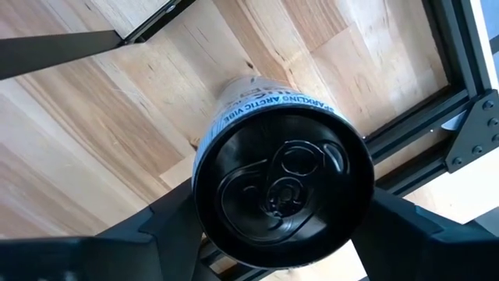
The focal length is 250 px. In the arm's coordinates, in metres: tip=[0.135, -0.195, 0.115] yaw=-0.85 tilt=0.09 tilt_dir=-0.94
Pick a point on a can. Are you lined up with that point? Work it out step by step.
Can: at (283, 172)
Spot straight below the gripper: (278, 184)
Gap right in the image ≈ -0.004 m
Gap up in the image ≈ 0.020 m
Image right, in the arm's axes = (cos(yaw), sin(yaw)) = (cos(-0.85), sin(-0.85)) = (0.660, -0.751)
Image up, in the arm's axes = (-sin(yaw), cos(yaw)) = (0.751, 0.660)
Move = gap right × image right + gap up × image up = -0.004 × (0.660, -0.751) + 0.020 × (0.751, 0.660) = (0.012, 0.016) m
Goal = tip + move = (0.135, -0.195) + (0.012, 0.016) = (0.147, -0.179) m
Distance to move = √(0.012² + 0.016²) = 0.02000 m
Lined up (within 0.02 m)? 0.02000 ≥ 0.02, so no
